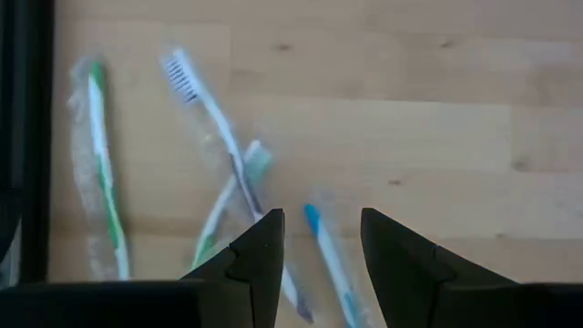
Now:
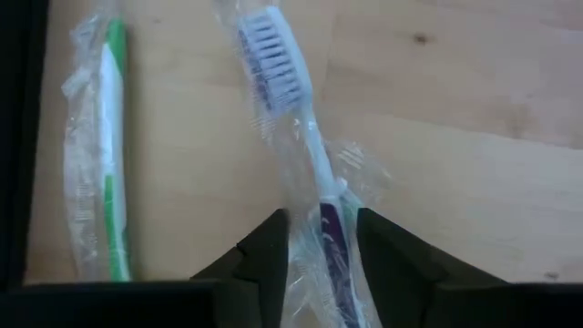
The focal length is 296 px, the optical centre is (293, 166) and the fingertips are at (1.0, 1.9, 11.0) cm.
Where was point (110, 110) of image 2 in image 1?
[98, 117]
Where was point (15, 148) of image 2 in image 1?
[39, 142]
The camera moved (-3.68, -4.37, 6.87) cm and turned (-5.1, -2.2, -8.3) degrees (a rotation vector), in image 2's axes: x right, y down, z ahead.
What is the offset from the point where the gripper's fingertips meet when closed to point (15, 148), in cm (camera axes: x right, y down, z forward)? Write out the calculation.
Match in image 1: (39, 142)
Lens distortion: small
Without the rotation = (39, 142) rotated by (5.1, 2.2, 8.3) degrees = (62, 81)
Disparity in y = 81 - 148 = -67 px
Pixels from centre = 81 - 166 = -85 px
Depth = (focal length * move down - pixels from centre * move ahead) / disparity = (296 * (-4.37) - (-85) * 6.87) / (-67) = (-1293.52 - (-583.95)) / (-67) = -709.57 / (-67) = 10.6 cm
Right of the camera = (x - centre x) * depth / focal length = (15 - 293) * 10.6 / 296 = -10.0 cm
Down from the camera = (y - centre y) * depth / focal length = (148 - 166) * 10.6 / 296 = -0.6 cm
From the fingertips = (right, down, depth) - fingertips = (-10.0, -0.6, 10.6) - (1.0, 1.9, 11.0) = (-11.0, -2.5, -0.4) cm
If I closed now, would that point be between the fingertips? no
